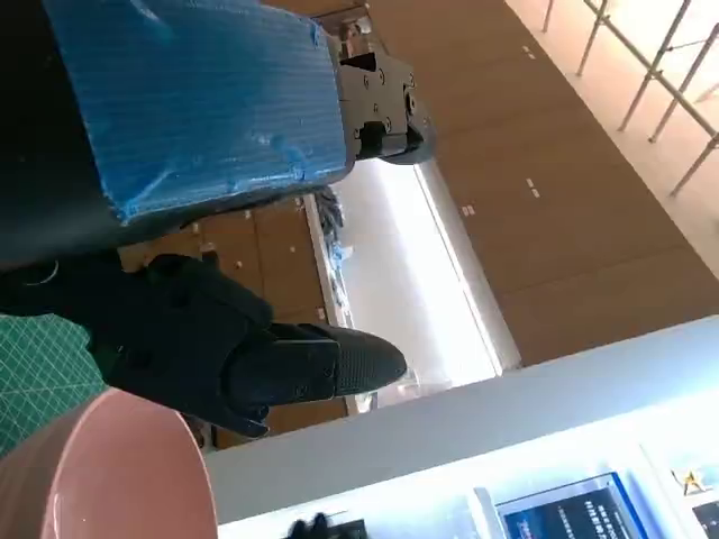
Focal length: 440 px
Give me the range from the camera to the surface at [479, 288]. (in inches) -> approximately 77.4 inches
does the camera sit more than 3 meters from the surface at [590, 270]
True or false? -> false
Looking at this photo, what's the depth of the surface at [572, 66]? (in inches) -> approximately 111.2 inches
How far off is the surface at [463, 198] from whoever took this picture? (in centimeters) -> approximately 214.7 centimeters
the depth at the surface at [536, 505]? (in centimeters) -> approximately 96.0 centimeters
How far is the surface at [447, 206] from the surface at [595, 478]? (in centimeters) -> approximately 147.6 centimeters
